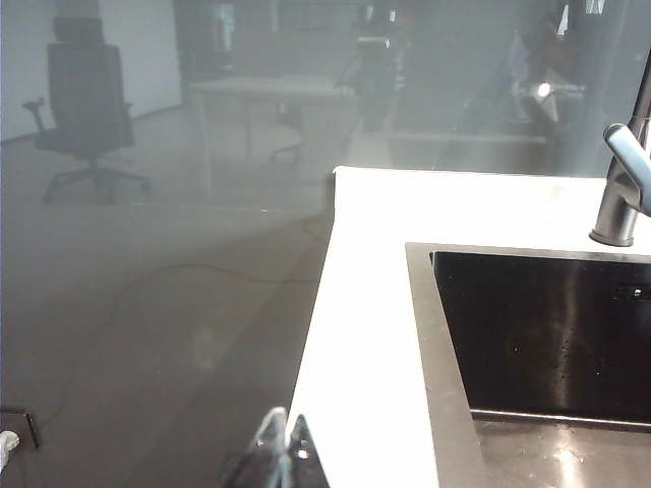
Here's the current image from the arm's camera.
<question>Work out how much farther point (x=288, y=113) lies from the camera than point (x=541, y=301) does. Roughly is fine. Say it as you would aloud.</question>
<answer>Nine centimetres.</answer>
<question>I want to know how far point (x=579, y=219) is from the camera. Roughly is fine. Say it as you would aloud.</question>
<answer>Sixty centimetres.</answer>
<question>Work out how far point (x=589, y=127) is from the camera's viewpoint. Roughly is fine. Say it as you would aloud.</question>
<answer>Fifty-eight centimetres.</answer>
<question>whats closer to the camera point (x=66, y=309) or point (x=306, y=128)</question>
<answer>Point (x=306, y=128).</answer>
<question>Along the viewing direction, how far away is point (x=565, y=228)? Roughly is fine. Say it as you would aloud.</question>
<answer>Fifty-nine centimetres.</answer>
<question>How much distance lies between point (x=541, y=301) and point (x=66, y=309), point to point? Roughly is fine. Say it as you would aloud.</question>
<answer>Sixty-nine centimetres.</answer>
